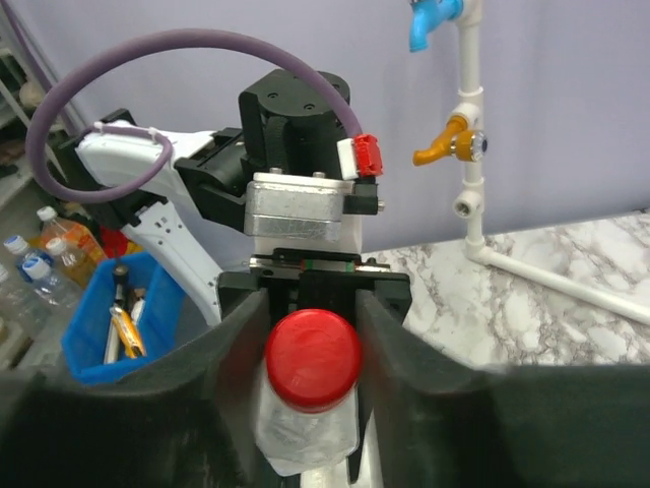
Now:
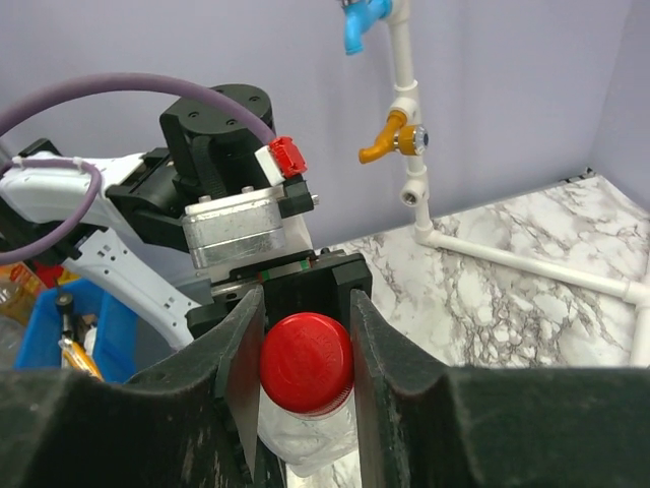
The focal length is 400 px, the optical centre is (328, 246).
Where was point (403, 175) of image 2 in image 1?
[459, 185]
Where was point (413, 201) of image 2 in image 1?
[466, 213]
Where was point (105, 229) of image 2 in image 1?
[165, 201]
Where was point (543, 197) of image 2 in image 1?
[612, 226]
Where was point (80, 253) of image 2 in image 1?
[139, 221]
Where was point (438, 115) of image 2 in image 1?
[503, 127]
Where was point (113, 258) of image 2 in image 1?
[168, 231]
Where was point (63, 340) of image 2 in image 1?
[114, 307]
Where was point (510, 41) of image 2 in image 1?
[590, 54]
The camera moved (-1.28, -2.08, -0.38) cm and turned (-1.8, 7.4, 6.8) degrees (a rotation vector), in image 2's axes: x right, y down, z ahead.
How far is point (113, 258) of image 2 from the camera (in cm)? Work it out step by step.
In image 1: (168, 231)
Lens distortion: small
With the camera's turn undone = (168, 231) rotated by (1.8, -7.4, -6.8) degrees = (103, 241)
Disparity in y = 241 − 258 = -17 px
Pixels from centre = 241 − 246 = -5 px
Depth = (focal length × move down − pixels from centre × move ahead) / disparity = (400 × (-2.08) − (-5) × (-0.38)) / (-17) = (-832 − 1.9) / (-17) = -833.9 / (-17) = 49.1 cm
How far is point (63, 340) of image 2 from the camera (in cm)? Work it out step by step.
In image 1: (114, 307)
Lens distortion: small
With the camera's turn undone = (114, 307) rotated by (1.8, -7.4, -6.8) degrees = (53, 329)
Disparity in y = 329 − 340 = -11 px
Pixels from centre = 329 − 246 = 83 px
Depth = (focal length × move down − pixels from centre × move ahead) / disparity = (400 × (-2.08) − 83 × (-0.38)) / (-11) = (-832 − (-31.54)) / (-11) = -800.46 / (-11) = 72.8 cm
